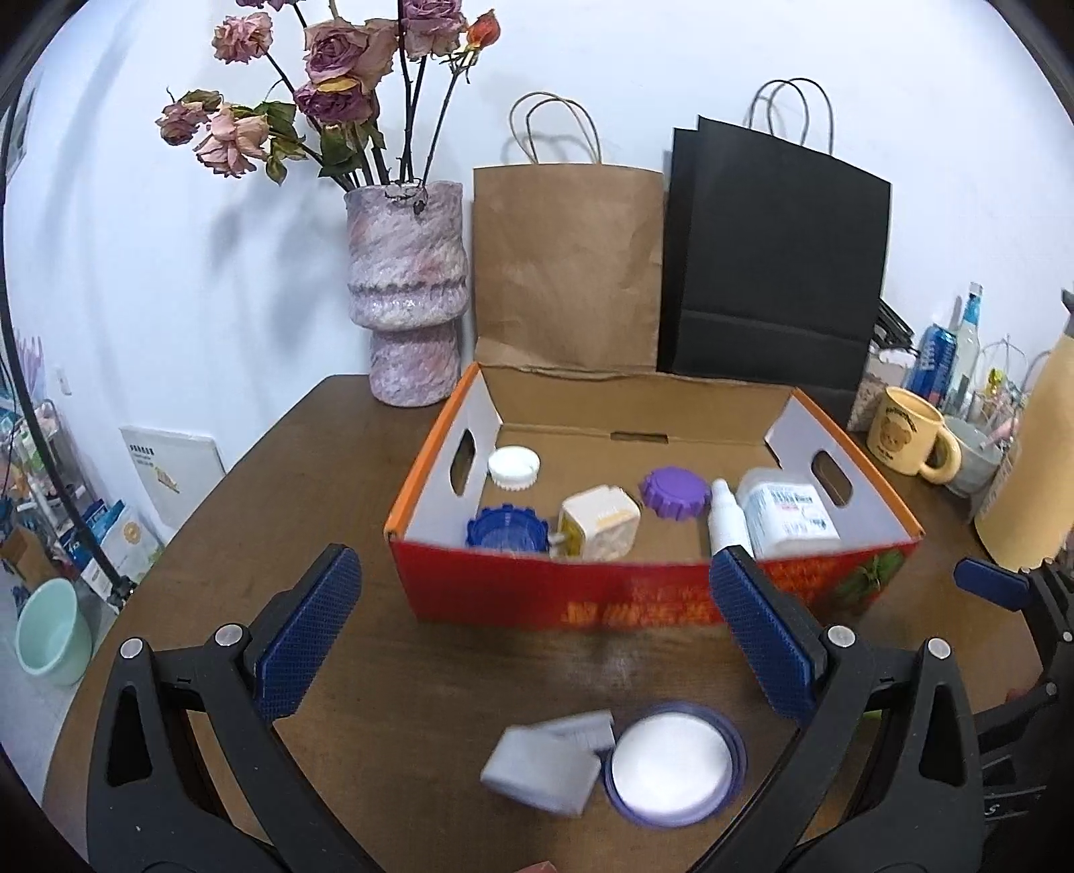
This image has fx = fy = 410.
The width across the small white cap located at <512, 465> works out to 4.0 cm.
distance from the purple lid located at <676, 492> to the small white cap located at <512, 465> is roughly 13.0 cm
